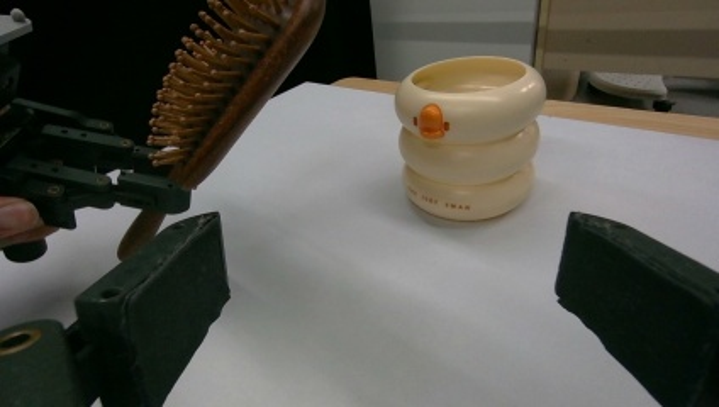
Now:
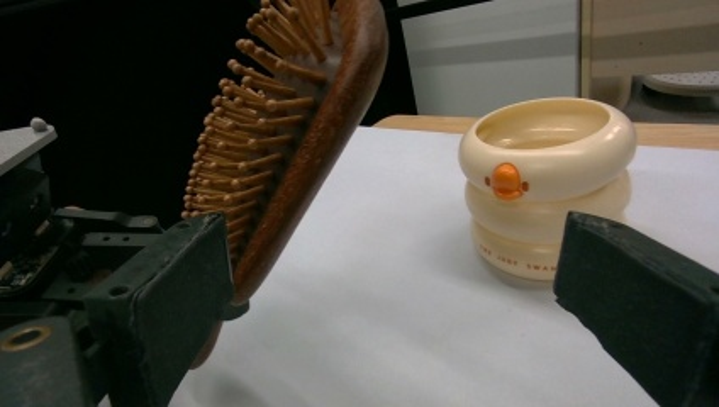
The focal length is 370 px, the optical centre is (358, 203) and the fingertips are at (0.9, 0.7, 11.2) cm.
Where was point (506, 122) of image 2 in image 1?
[443, 77]
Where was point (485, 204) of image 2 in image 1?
[415, 147]
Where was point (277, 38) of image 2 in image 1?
out of view
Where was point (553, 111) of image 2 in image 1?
[484, 70]
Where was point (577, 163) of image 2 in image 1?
[493, 109]
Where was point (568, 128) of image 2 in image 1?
[494, 84]
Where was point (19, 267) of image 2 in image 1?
out of view
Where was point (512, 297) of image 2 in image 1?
[432, 234]
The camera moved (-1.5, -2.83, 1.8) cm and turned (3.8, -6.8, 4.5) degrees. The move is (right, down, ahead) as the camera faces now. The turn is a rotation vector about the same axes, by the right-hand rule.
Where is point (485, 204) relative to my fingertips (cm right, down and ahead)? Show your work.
Match in image 1: (415, 147)
Lens distortion: small
With the camera's turn undone = (415, 147) rotated by (-3.8, 6.8, -4.5) degrees = (457, 165)
Shift in y = 165 - 204 = -39 px
Pixels from centre = 165 - 203 = -38 px
Depth = (focal length * move down - pixels from centre * move ahead) / shift = (370 * (-2.83) - (-38) * 1.8) / (-39) = (-1047.1 - (-68.4)) / (-39) = -978.7 / (-39) = 25.1 cm
Right of the camera = (x - centre x) * depth / focal length = (485 - 358) * 25.1 / 370 = 8.6 cm
Down from the camera = (y - centre y) * depth / focal length = (204 - 203) * 25.1 / 370 = 0.1 cm
Offset = (right, down, depth) - fingertips = (8.6, 0.1, 25.1) - (0.9, 0.7, 11.2) = (7.7, -0.6, 13.9) cm
Is that point where the fingertips would close? no
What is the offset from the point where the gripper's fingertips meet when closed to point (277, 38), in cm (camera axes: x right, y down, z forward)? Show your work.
Match in image 1: out of view, so can't triangulate
Depth ≈ 12.6 cm
Right of the camera = (x - centre x) * depth / focal length = (277 - 358) * 12.6 / 370 = -2.8 cm
Down from the camera = (y - centre y) * depth / focal length = (38 - 203) * 12.6 / 370 = -5.6 cm
Offset = (right, down, depth) - fingertips = (-2.8, -5.6, 12.6) - (0.9, 0.7, 11.2) = (-3.7, -6.3, 1.4) cm
Is that point where the fingertips would close? no
